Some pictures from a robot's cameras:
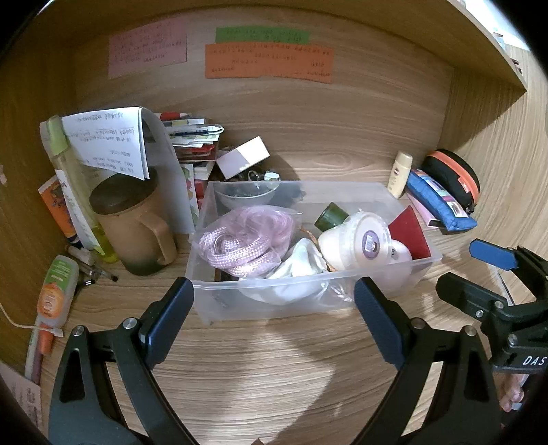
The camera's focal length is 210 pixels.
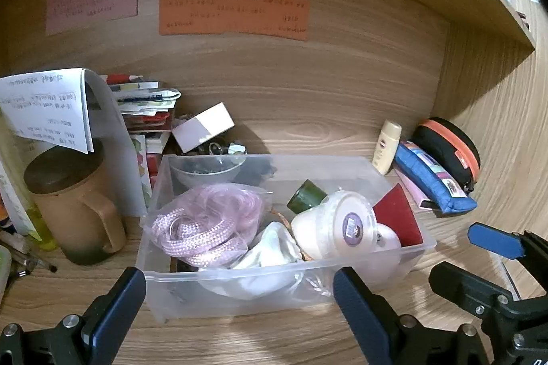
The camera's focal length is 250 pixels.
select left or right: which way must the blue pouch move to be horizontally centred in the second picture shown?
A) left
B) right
A) left
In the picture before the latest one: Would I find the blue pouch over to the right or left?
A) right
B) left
A) right
